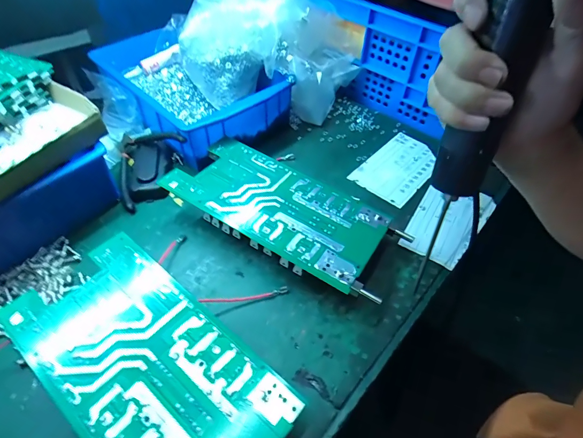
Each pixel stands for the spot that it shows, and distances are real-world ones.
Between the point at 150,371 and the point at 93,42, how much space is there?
53.95 inches

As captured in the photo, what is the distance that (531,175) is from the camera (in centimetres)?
27.0

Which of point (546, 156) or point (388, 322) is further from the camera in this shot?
point (388, 322)

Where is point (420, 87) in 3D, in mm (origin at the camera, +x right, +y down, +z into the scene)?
(206, -211, 570)

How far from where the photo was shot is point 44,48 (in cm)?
133.0

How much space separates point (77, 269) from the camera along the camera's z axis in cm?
40.3

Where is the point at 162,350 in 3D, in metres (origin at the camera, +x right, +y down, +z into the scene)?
(-0.111, 0.114, 0.307)

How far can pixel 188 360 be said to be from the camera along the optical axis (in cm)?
30.3

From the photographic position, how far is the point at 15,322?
1.039 feet

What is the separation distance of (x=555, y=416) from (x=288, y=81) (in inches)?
21.43

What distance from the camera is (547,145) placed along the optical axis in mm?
237

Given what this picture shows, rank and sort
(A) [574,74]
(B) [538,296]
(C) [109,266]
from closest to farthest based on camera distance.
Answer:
(A) [574,74] < (C) [109,266] < (B) [538,296]

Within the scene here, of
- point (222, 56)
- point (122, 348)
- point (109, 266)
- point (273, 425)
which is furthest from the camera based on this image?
point (222, 56)

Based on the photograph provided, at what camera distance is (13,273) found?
1.289 feet

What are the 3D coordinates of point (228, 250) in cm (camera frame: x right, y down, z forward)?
(-7.7, 3.8, 43.0)

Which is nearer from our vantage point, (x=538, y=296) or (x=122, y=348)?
(x=122, y=348)

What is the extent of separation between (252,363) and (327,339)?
89 millimetres

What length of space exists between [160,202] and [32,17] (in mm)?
1246

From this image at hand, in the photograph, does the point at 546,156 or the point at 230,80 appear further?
the point at 230,80

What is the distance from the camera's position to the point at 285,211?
16.45 inches

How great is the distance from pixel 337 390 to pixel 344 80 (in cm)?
50.8

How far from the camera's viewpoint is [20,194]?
1.283ft

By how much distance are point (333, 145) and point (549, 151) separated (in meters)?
0.352
